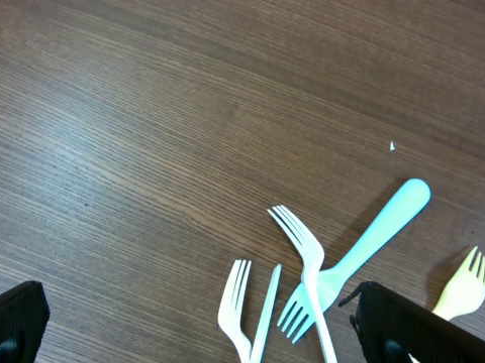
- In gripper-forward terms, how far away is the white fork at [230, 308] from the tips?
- About 95 millimeters, forward only.
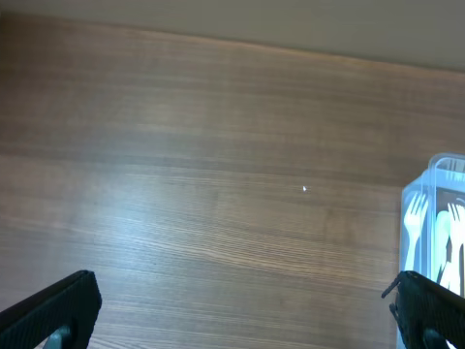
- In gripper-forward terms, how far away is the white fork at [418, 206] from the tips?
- About 327 millimeters, forward only.
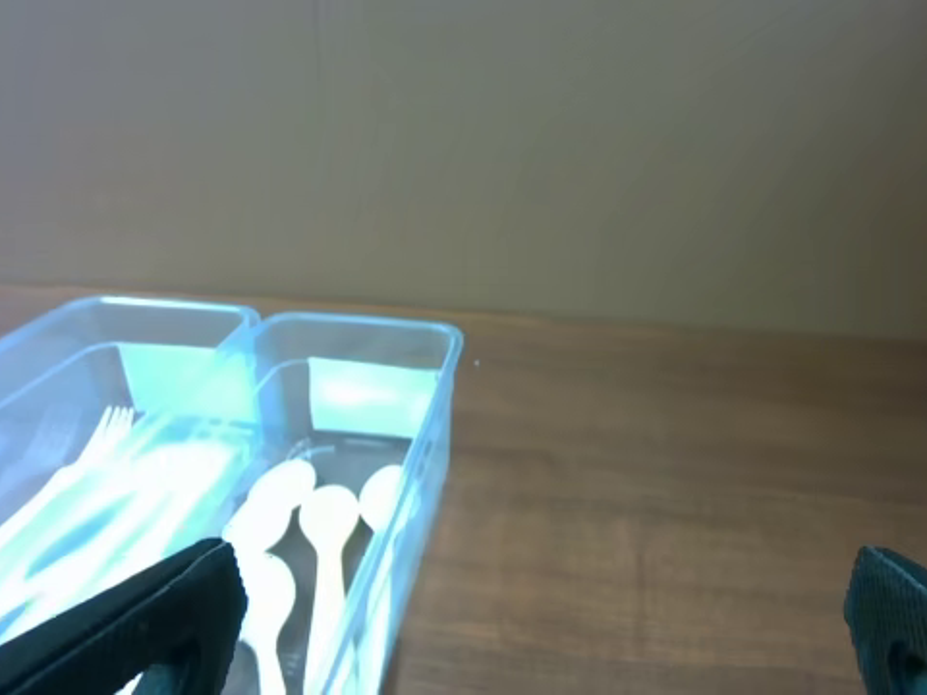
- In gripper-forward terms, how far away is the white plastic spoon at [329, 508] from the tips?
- About 231 millimeters, forward only.
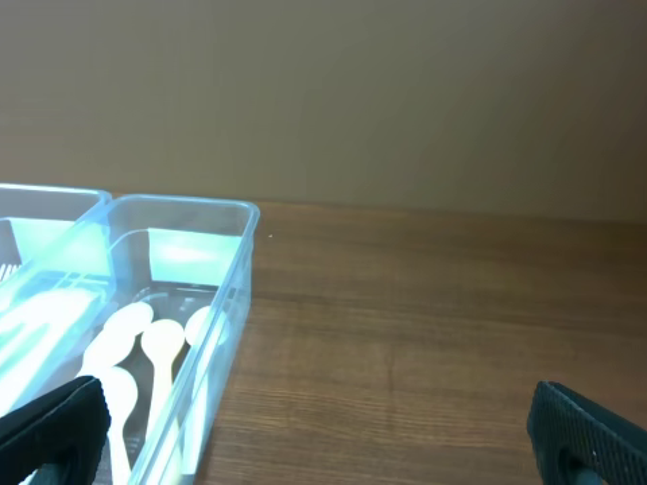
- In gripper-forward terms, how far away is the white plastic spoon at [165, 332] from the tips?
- About 229 millimeters, forward only.
